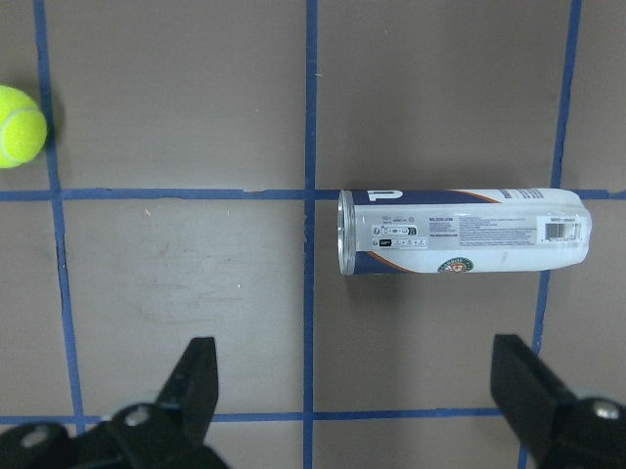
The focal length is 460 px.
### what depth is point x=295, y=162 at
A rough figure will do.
Approximately 43 centimeters.

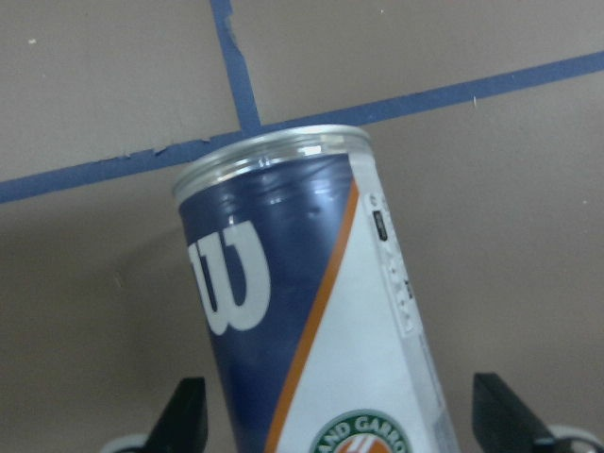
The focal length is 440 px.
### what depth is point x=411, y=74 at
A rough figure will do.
Approximately 22 centimeters.

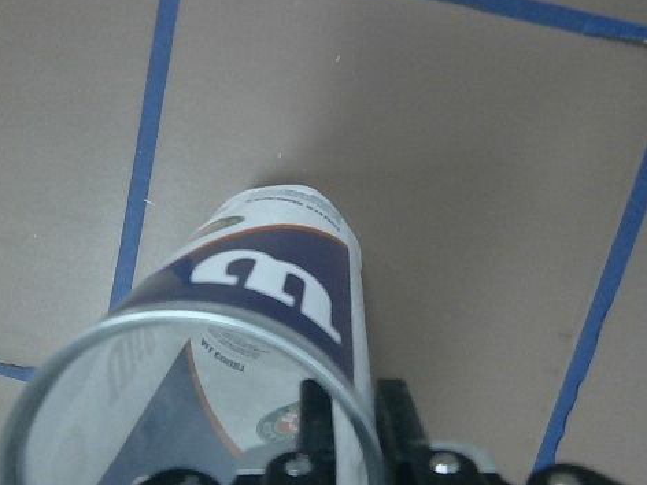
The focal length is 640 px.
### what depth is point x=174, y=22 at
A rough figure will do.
Approximately 31 centimeters.

